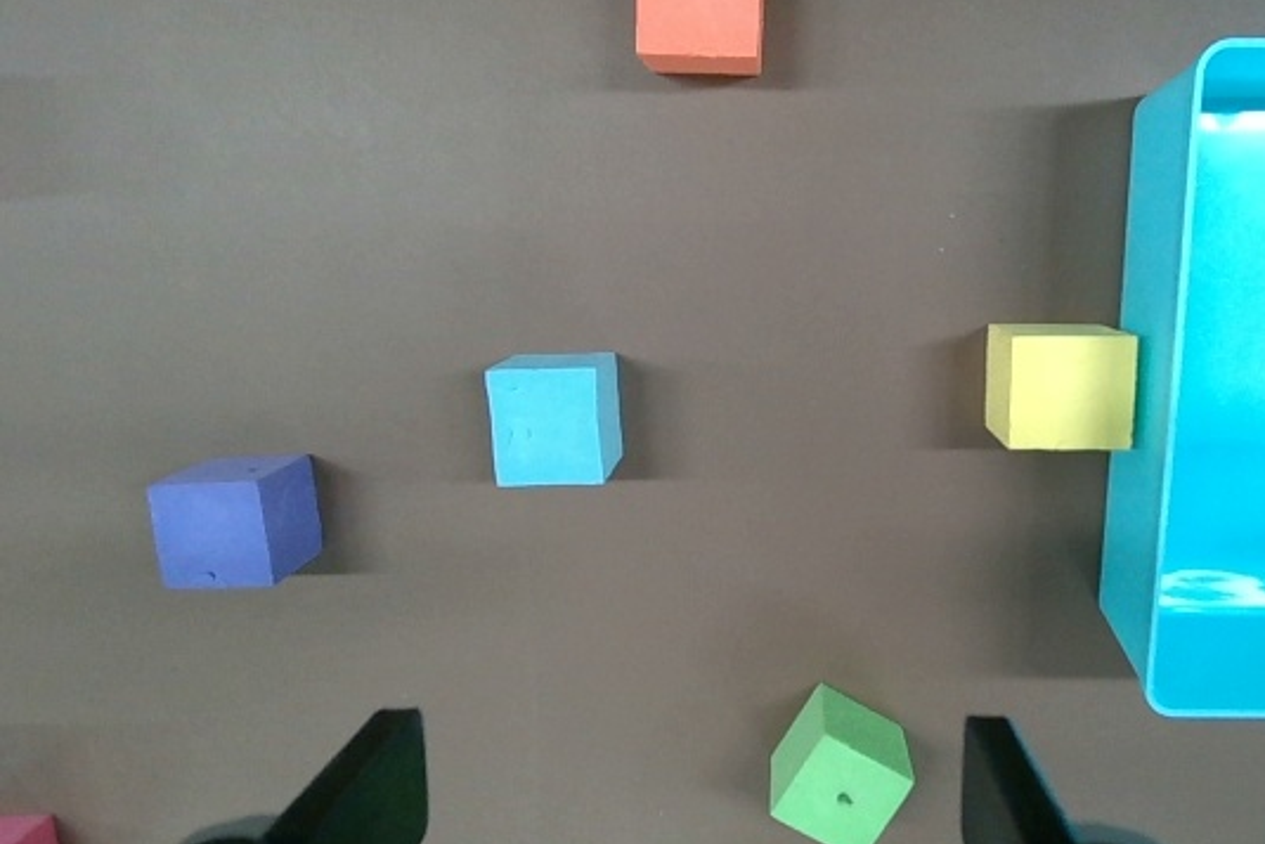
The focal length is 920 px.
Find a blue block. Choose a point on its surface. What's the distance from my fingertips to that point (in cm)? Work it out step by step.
Where the fingertips would meet: at (702, 736), depth: about 16.4 cm
Blue block: at (232, 518), depth: about 49.2 cm
Forward = object depth - fingertip depth = 49.2 - 16.4 = 32.8 cm
Right of the fingertips: about -27.6 cm
Down from the fingertips: about 0.3 cm
Total distance = sqrt(forward^2 + right^2 + down^2) = sqrt(32.8^2 + (-27.6)^2 + 0.3^2) = 42.9 cm
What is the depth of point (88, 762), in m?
0.589
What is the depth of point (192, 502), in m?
0.490
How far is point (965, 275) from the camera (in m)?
0.516
